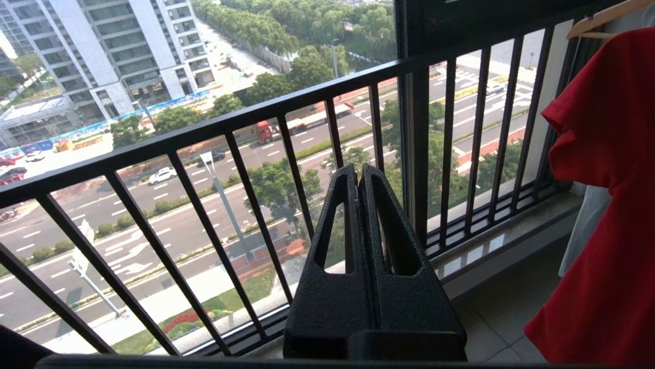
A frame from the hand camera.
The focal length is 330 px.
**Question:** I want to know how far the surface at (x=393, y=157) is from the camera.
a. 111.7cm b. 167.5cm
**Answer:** a.

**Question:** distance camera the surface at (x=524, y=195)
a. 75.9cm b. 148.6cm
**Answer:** b.

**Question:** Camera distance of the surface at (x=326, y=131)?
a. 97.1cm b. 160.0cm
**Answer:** a.

